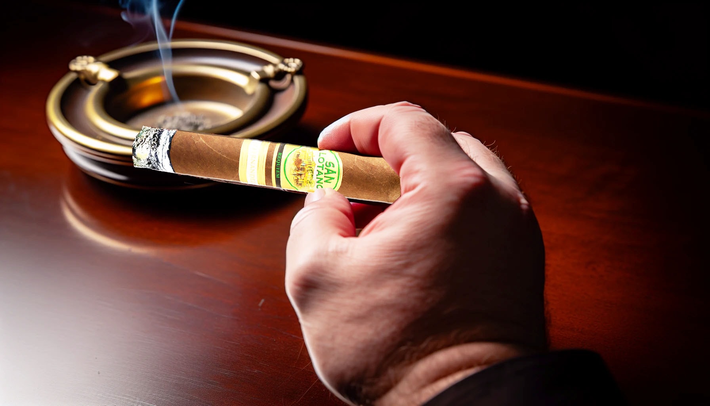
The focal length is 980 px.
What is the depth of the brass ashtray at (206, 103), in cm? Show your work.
Endpoints: (46, 109), (304, 109)
Physical size ~ 14.2 cm
Size in pixels = 304 - 46 = 258 px
Distance = focal length * physical size / size in pixels = 980 * 14.2 / 258 = 53.9 cm
